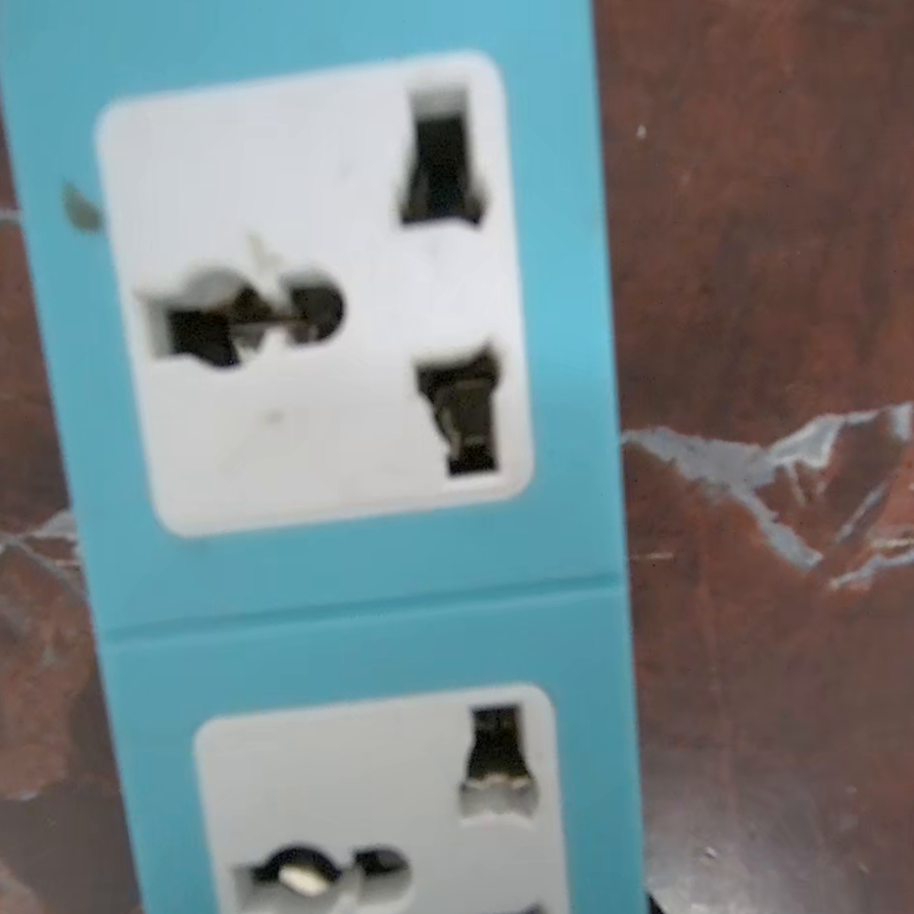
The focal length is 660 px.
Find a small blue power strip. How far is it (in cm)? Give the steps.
Location: (308, 599)
Edge pixels: (86, 581), (625, 526)
Apparent span = √((625 − 86)² + (581 − 526)²) = 542 px
Real span ≈ 4.8 cm
Distance from the camera = focal length × real span ÷ apparent span = 660 × 4.8 ÷ 542 = 5.8 cm
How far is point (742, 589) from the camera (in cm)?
9.0
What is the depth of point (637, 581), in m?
0.090
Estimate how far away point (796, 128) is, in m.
0.082
